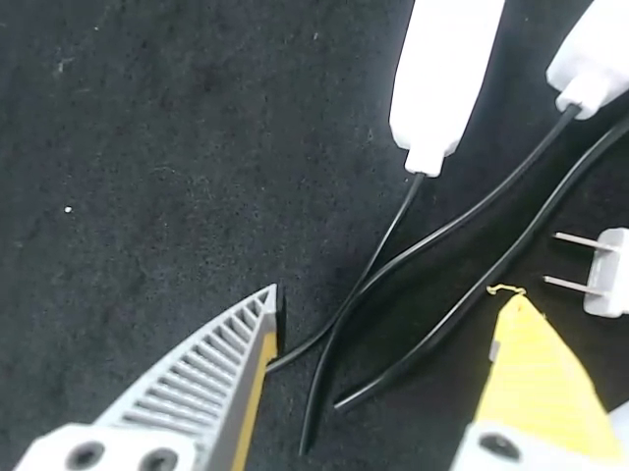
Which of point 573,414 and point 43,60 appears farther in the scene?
point 43,60

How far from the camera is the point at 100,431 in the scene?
0.242ft

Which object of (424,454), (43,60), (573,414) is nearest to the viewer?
(573,414)

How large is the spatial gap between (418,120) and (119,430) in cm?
9.7

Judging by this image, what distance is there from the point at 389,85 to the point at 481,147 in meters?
0.034

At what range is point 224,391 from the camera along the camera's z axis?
0.089 m

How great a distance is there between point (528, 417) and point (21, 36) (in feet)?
0.648

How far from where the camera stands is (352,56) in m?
0.143

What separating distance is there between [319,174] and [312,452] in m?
0.090

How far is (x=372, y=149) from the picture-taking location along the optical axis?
0.466ft

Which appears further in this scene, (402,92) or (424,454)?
(424,454)

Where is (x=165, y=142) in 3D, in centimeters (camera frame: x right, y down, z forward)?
(-4.8, -3.0, 15.4)

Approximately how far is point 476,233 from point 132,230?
11.4 cm

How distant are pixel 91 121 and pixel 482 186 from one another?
0.134 m

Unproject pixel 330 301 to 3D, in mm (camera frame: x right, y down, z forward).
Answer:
(9, 23, 144)

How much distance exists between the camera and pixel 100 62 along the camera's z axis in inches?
6.24

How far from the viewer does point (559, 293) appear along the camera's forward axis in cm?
13.3

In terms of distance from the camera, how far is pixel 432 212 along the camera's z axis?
0.139m

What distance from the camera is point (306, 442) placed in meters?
0.144

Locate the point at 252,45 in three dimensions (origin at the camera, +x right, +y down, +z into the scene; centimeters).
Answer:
(-1.7, -6.1, 14.9)

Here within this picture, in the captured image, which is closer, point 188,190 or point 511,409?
point 511,409

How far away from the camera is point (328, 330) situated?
0.471 ft

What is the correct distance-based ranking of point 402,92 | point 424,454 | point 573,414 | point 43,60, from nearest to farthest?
1. point 573,414
2. point 402,92
3. point 424,454
4. point 43,60
